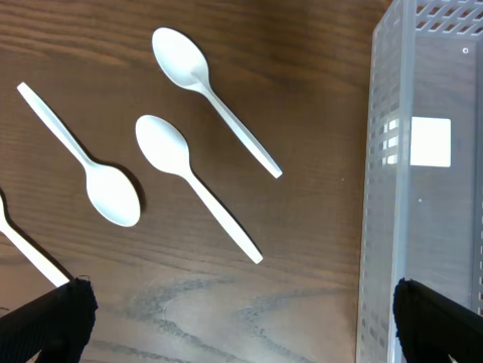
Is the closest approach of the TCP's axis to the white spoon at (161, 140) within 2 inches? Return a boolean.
false
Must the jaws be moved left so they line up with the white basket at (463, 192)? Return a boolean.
false
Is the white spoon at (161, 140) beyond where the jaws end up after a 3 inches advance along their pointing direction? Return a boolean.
true
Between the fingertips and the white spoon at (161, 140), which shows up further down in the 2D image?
the fingertips
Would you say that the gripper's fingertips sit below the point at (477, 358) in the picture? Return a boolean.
false
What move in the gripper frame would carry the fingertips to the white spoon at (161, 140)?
left by 2.8 inches, down by 1.0 inches and forward by 8.3 inches
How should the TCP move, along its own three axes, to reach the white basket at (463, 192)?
right by 8.1 inches, down by 2.7 inches and forward by 7.7 inches
